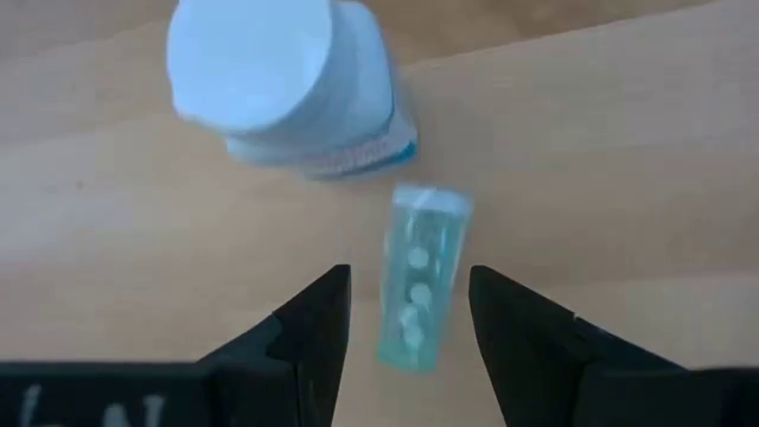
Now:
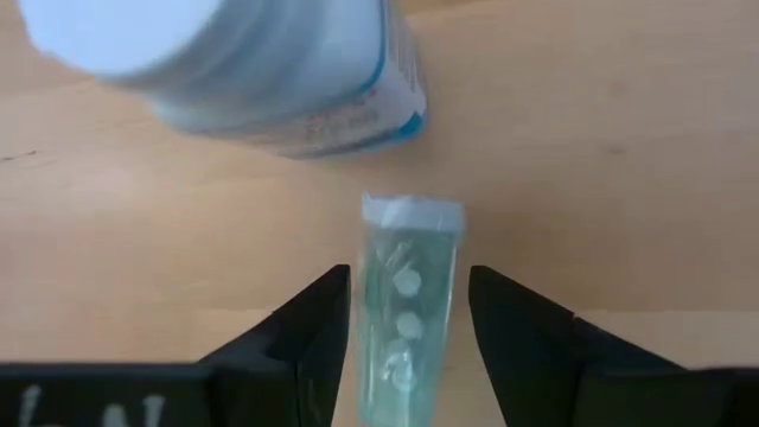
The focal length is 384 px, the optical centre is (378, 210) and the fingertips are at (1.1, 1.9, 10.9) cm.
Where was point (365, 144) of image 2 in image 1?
[371, 168]
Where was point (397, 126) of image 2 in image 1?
[398, 152]
